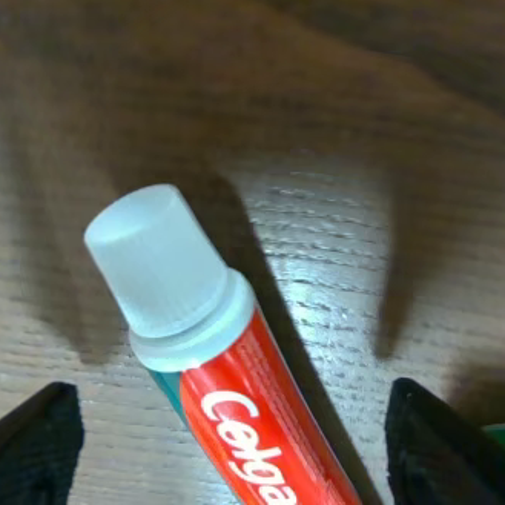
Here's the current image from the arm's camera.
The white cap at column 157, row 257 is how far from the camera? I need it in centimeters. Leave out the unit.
7.4
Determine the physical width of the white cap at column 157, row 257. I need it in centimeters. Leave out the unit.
1.7
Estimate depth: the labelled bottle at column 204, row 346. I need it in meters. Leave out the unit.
0.077
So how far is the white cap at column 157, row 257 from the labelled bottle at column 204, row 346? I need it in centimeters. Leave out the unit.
1.6
